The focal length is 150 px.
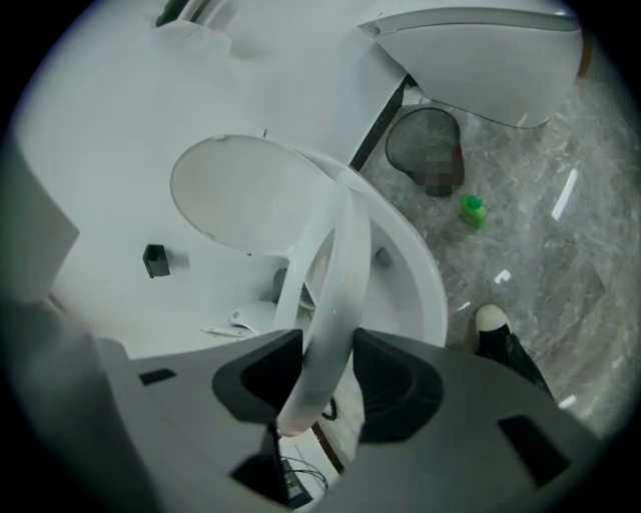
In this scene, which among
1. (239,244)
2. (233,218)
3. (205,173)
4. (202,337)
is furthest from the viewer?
(202,337)

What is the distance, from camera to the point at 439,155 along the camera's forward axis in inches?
16.67

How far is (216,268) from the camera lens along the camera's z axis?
91.7cm

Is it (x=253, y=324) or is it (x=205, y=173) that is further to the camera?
(x=253, y=324)

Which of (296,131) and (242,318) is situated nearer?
(296,131)

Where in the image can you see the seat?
(336, 301)

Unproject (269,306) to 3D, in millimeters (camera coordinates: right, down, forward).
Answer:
(-409, 384, 1072)

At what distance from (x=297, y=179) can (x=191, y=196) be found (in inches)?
12.11

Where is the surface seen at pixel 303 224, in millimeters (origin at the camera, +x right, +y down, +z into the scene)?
(-66, -98, 482)

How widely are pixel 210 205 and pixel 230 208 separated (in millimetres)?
60

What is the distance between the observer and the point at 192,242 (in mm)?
710

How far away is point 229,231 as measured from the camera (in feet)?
1.434

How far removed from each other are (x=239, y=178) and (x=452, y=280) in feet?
2.547

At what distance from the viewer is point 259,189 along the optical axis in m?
0.380

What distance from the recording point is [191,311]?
3.603 feet

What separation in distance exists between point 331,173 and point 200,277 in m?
1.105

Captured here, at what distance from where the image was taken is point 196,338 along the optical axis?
1.201m

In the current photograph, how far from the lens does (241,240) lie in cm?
46.9
